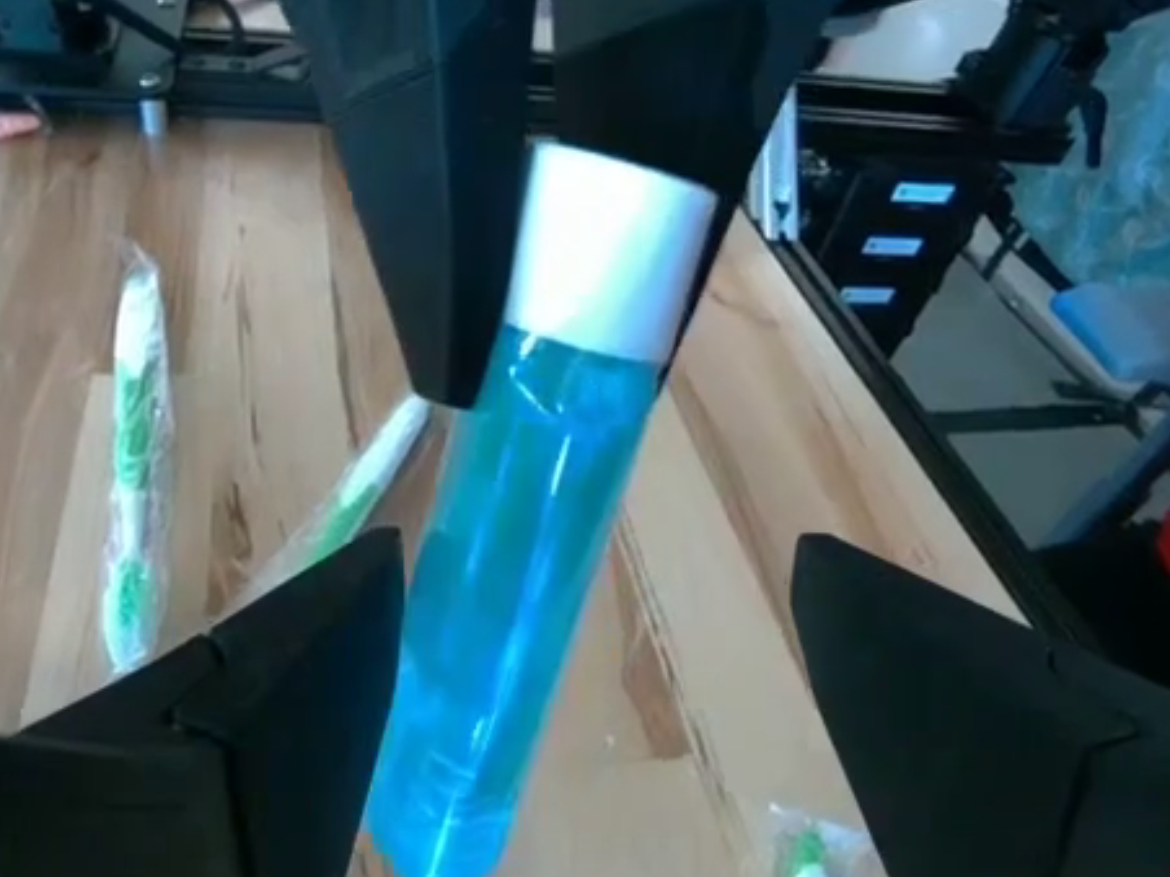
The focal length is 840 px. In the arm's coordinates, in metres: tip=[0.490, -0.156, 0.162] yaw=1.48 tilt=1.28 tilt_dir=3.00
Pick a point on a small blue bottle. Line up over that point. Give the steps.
Small blue bottle: pixel (612, 234)
Spot straight below the gripper: (601, 582)
Gap right in the image ≈ -0.009 m
Gap up in the image ≈ 0.006 m
Image right, in the arm's axes = (cos(yaw), sin(yaw)) = (cos(1.48), sin(1.48)) = (0.091, 0.996)
Image up, in the arm's axes = (-sin(yaw), cos(yaw)) = (-0.996, 0.091)
Move = gap right × image right + gap up × image up = -0.009 × (0.091, 0.996) + 0.006 × (-0.996, 0.091) = (-0.007, -0.008) m
Goal = tip + move = (0.490, -0.156) + (-0.007, -0.008) = (0.483, -0.164) m
Length of the move = √((-0.007)² + (-0.008)²) = 0.011 m
Lined up already (within 0.02 m)? 0.011 < 0.02, so yes
